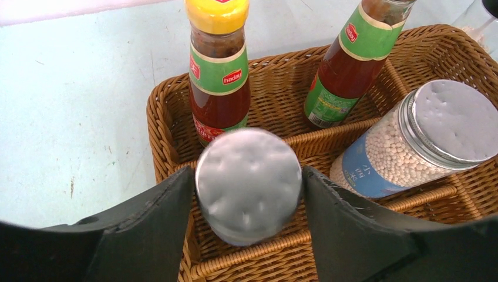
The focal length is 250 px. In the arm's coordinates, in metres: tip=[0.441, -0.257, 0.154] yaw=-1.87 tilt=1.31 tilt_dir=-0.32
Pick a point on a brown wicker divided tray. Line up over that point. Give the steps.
Brown wicker divided tray: pixel (436, 53)
Going straight down, the gripper lands at: (247, 172)
Gap right in the picture ≈ 0.260 m
Gap up in the picture ≈ 0.202 m
Picture right, in the arm's axes = (cos(yaw), sin(yaw)) = (cos(-1.87), sin(-1.87)) = (-0.295, -0.956)
Picture up, in the arm's axes = (-sin(yaw), cos(yaw)) = (0.956, -0.295)
Move = gap right · picture right + gap up · picture up = 0.260 · (-0.295, -0.956) + 0.202 · (0.956, -0.295) = (0.116, -0.308) m
New position = tip + move = (0.441, -0.257) + (0.116, -0.308) = (0.557, -0.565) m
Distance to move = √(0.116² + (-0.308)²) = 0.329 m
Lined up already (within 0.02 m)? 0.329 ≥ 0.02, so no
